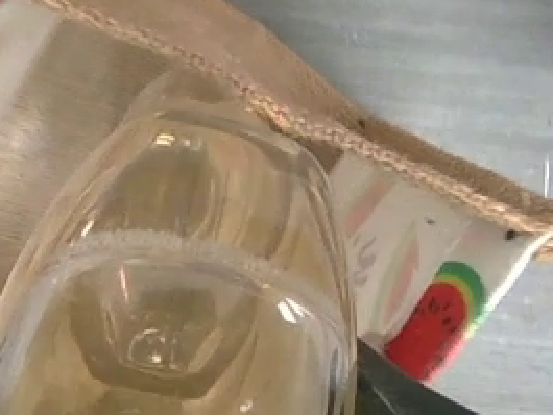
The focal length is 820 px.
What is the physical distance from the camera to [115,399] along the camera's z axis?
0.112 m

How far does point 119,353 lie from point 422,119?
0.238 meters

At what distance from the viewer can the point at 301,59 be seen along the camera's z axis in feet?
0.983

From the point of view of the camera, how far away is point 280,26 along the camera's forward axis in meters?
0.319

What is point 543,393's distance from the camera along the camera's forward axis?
0.358 m

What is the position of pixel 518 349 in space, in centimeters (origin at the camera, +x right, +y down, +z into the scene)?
(9.9, 5.9, 35.3)

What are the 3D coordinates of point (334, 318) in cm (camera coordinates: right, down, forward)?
(0.9, 1.7, 13.1)

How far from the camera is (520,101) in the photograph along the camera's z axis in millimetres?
335

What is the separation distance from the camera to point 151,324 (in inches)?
4.58

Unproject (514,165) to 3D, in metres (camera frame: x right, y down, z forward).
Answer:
(0.092, -0.016, 0.339)

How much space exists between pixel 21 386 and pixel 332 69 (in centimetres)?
23.4

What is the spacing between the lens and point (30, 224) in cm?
31.8

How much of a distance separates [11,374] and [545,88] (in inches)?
10.74

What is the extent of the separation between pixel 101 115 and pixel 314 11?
90mm

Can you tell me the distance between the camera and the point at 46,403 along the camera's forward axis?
0.110 metres

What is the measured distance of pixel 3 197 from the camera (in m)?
0.316
